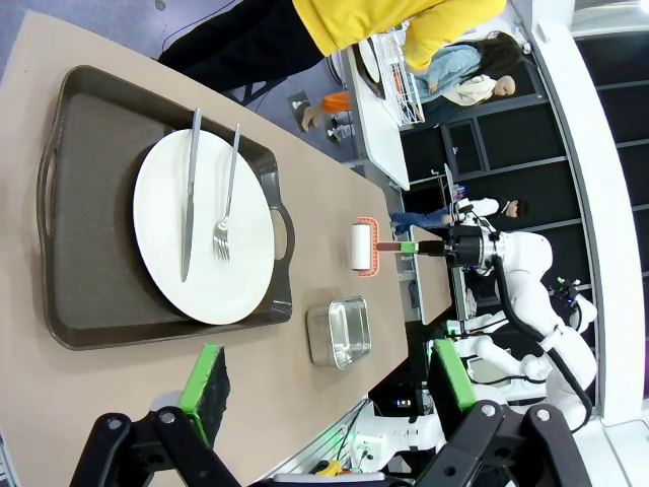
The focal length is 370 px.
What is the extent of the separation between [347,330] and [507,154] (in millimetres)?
3713

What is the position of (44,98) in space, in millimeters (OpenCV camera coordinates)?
(-284, -152, 274)

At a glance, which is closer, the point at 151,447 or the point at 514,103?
the point at 151,447

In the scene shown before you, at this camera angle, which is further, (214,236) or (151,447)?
(214,236)

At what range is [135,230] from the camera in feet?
1.144

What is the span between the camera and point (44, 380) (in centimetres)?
24.4

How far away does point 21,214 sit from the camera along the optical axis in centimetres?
25.1

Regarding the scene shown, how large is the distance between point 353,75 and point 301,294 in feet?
3.247

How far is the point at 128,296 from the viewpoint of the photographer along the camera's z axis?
35.0 centimetres

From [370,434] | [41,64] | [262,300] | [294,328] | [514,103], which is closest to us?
[41,64]

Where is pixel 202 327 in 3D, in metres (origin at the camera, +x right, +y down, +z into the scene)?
(-0.148, 0.095, 0.426)

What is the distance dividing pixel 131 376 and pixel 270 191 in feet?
1.205

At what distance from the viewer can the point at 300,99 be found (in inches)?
103.60

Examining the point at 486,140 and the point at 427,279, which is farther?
the point at 486,140

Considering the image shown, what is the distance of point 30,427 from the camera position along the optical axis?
21.8 centimetres

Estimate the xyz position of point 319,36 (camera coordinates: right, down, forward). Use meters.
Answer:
(-0.010, -0.591, 0.906)

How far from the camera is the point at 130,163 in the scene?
14.81 inches

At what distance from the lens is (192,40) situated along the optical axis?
106.6cm

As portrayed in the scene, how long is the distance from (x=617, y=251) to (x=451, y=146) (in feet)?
7.264

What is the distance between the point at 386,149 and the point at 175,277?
1263 mm

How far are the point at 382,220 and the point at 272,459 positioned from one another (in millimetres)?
864

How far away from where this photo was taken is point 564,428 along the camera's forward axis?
85 mm

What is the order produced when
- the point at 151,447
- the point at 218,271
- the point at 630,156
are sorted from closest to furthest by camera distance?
the point at 151,447, the point at 218,271, the point at 630,156
